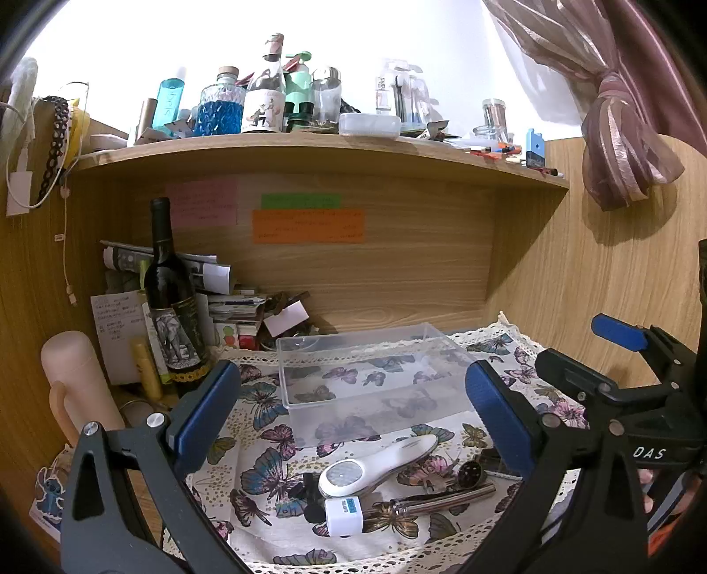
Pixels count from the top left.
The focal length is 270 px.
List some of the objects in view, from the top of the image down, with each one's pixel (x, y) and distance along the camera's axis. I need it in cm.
- blue glass bottle: [170, 91], 25.8 cm
- clear glass liquor bottle: [264, 104], 24.9 cm
- blue glass bottle: [220, 111], 24.3 cm
- orange sticky note: [286, 226], 47.2 cm
- dark wine bottle: [170, 293], 27.8 cm
- yellow tube: [150, 382], 30.7 cm
- clear plastic box: [336, 388], 39.3 cm
- white handheld device: [358, 477], 20.7 cm

